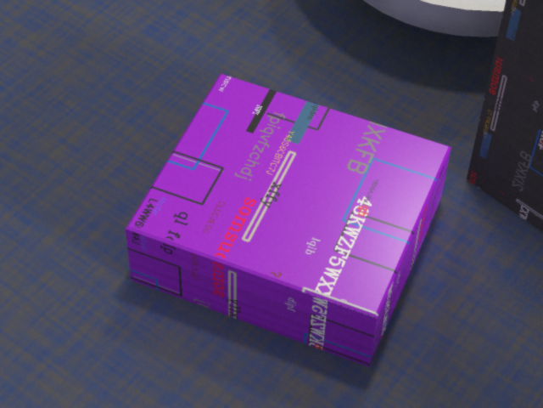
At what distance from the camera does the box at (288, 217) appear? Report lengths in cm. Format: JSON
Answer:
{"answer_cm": 41.2}
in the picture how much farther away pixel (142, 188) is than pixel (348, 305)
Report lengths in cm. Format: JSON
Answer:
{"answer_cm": 6.5}
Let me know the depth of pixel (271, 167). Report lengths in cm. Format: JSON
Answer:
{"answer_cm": 42.5}
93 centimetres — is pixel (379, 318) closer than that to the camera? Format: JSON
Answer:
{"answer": true}
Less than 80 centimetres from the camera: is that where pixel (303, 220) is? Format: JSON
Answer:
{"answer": true}
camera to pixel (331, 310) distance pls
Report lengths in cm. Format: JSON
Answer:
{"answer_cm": 39.7}
